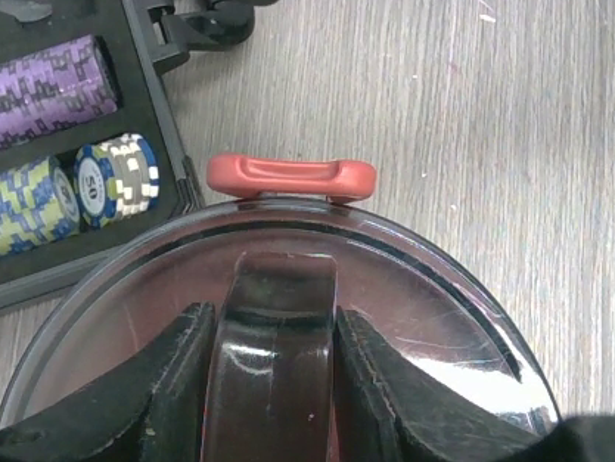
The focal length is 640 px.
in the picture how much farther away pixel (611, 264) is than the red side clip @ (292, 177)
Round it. 20 cm.
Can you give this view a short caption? Gripper over a lid beside poker chips
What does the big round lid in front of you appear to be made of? Clear plastic or glass
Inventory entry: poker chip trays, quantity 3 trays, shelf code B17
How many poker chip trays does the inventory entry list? The entry lists 3 trays.
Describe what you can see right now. My dark gripper fingers are on either side of the raised handle of a round see-through lid with a red tab at its edge, next to a black tray of poker chips on a grey wood-look surface.
